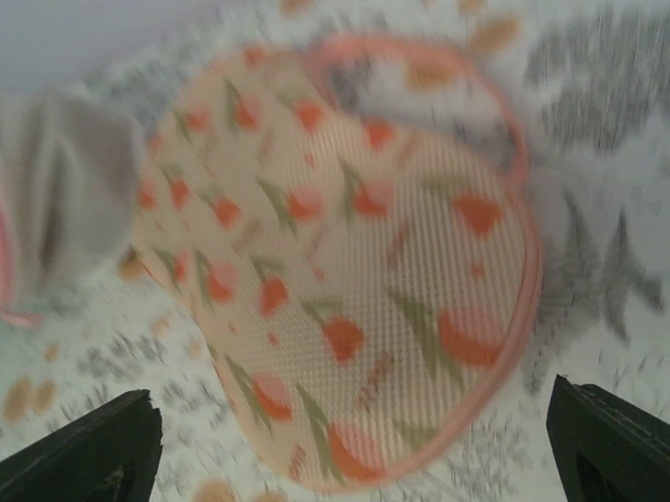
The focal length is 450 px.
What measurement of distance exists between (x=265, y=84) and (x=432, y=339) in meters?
0.198

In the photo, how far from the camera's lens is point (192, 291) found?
0.877ft

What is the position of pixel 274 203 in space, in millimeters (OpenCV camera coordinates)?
(-34, -27, 260)

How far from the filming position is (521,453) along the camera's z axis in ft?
0.621

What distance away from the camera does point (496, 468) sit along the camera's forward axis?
193mm

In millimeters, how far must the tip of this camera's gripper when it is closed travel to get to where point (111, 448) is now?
48

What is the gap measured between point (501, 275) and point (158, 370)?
0.845 ft

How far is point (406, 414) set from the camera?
0.166m

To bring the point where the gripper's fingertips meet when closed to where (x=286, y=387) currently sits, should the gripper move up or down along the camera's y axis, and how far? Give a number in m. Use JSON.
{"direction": "down", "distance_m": 0.027}

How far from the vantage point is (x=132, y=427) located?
88 millimetres

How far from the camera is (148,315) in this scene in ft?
1.160

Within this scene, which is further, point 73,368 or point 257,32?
point 257,32

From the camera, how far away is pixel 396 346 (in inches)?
6.98

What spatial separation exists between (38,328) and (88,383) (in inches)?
4.41

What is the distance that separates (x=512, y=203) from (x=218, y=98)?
0.214 m

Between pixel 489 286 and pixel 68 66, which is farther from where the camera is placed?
pixel 68 66

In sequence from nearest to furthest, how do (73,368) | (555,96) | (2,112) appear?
(555,96)
(2,112)
(73,368)

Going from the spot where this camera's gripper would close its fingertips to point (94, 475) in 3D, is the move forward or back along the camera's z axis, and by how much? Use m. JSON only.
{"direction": "back", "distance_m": 0.019}

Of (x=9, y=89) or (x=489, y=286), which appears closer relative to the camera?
(x=489, y=286)

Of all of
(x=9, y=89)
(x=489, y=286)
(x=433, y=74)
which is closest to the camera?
(x=489, y=286)

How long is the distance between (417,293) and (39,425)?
36.2 cm

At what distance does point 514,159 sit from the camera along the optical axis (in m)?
0.239

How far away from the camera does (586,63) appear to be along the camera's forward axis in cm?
23.7

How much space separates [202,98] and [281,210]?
0.399 ft

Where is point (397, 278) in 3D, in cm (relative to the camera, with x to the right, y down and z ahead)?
(2.7, 1.2, 19.0)

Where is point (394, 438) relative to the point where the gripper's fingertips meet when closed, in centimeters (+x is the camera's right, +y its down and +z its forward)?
(1.6, 3.6, 7.2)

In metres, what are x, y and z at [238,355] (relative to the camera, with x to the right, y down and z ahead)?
(-0.048, 0.052, 0.227)
